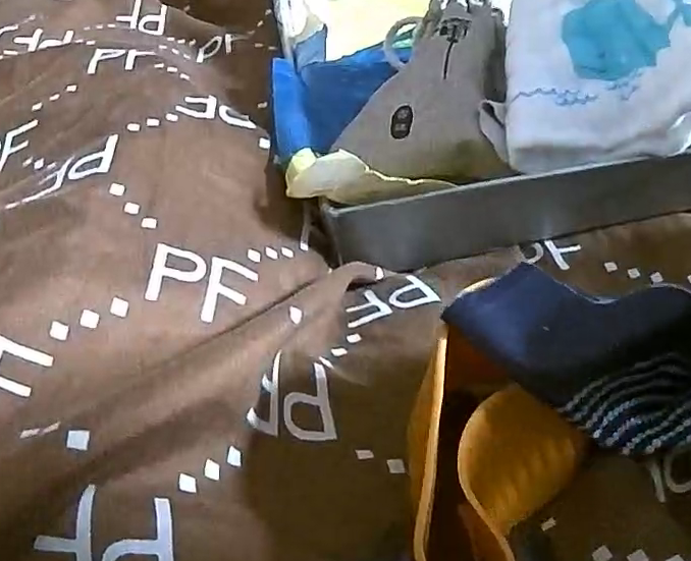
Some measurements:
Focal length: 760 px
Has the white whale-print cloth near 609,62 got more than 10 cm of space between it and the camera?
yes

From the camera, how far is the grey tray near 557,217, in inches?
Approximately 10.7 in.

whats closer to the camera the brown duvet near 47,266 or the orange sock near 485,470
The orange sock is closer to the camera.

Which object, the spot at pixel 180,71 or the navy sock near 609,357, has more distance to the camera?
Farther: the spot at pixel 180,71

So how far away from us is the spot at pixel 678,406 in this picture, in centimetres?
About 16.7 cm from the camera.

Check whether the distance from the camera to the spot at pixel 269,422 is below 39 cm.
yes

